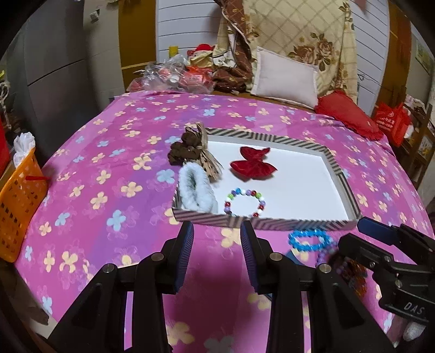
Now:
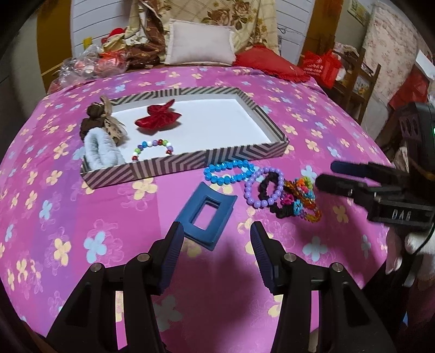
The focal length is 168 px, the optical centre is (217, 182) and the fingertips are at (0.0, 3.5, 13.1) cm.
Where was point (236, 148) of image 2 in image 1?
[323, 221]
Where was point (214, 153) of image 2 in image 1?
[304, 223]
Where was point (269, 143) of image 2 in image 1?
[347, 220]
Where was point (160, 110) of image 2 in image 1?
[256, 156]
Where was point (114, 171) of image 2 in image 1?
[209, 217]
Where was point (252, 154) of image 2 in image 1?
[330, 226]
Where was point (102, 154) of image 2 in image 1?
[199, 195]
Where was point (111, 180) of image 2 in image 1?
[202, 221]
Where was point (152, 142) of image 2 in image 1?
[246, 191]
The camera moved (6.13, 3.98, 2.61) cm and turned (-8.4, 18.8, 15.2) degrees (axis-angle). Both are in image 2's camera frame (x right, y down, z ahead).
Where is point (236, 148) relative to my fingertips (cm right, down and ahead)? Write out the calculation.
In image 1: (323, 221)
Lens distortion: too large to triangulate
Depth ≈ 23.1 cm
Right of the camera ≈ 2.7 cm
Down from the camera ≈ -4.8 cm
Offset = (right, down, depth) − fingertips = (2.7, -4.8, 23.1) − (0.0, 3.5, 13.1) = (2.7, -8.3, 10.0) cm
Would closing now pinch that exact spot? no
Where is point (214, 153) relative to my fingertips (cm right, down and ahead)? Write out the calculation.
In image 1: (304, 223)
Lens distortion: too large to triangulate
Depth ≈ 22.8 cm
Right of the camera = (x − centre x) × depth ÷ focal length = (214 − 217) × 22.8 ÷ 168 = -0.4 cm
Down from the camera = (y − centre y) × depth ÷ focal length = (153 − 182) × 22.8 ÷ 168 = -3.9 cm
Offset = (right, down, depth) − fingertips = (-0.4, -3.9, 22.8) − (0.0, 3.5, 13.1) = (-0.4, -7.4, 9.7) cm
Would closing now pinch that exact spot? no
